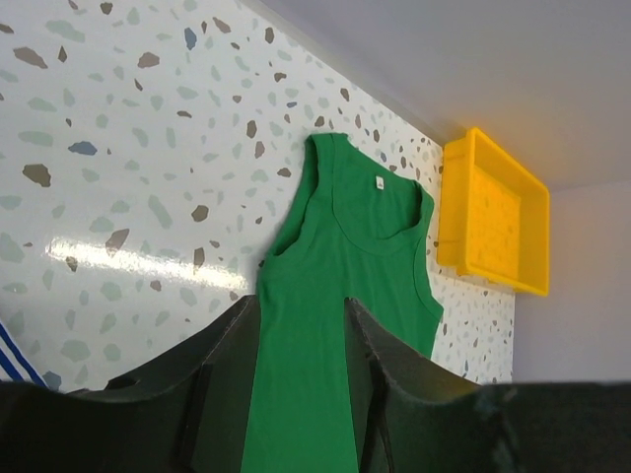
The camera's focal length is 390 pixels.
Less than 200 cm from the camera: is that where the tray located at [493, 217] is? yes
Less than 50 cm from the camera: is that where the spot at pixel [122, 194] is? yes
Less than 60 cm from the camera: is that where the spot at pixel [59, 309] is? yes
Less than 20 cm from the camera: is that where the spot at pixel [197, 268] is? no
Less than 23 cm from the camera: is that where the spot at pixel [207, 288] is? no
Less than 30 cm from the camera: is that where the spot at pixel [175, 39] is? no
